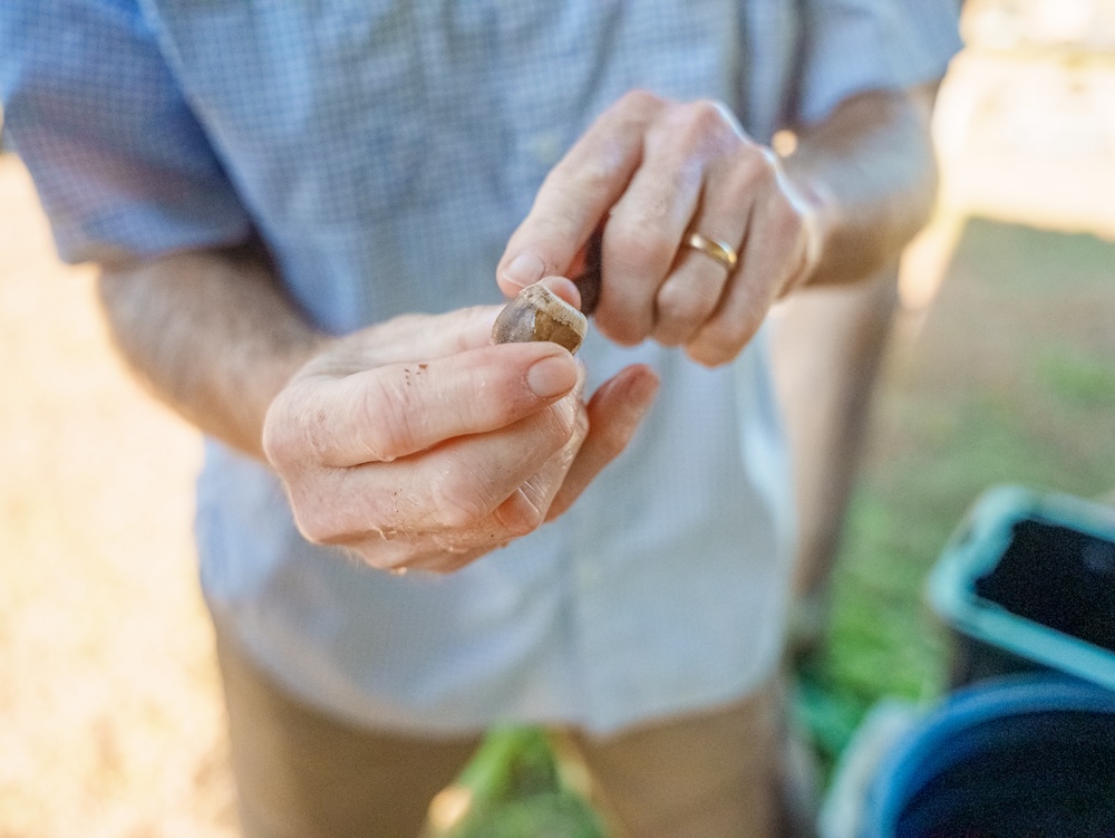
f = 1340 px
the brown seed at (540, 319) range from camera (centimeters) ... 38.1
